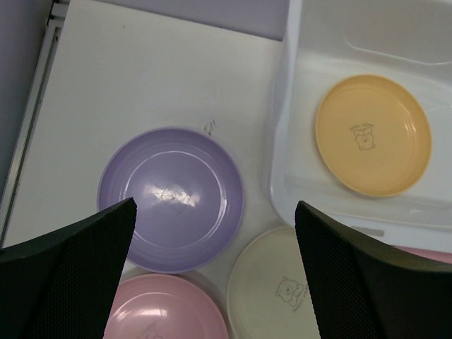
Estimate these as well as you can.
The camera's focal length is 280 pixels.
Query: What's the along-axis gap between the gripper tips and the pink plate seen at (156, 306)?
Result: Around 1.3 cm
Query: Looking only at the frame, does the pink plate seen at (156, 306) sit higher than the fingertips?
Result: No
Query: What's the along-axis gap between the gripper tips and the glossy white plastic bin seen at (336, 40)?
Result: Around 35.4 cm
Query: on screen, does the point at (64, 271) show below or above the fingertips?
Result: Below
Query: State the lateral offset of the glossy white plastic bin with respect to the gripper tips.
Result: Right by 17.7 cm
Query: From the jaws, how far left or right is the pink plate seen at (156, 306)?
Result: Left by 8.8 cm
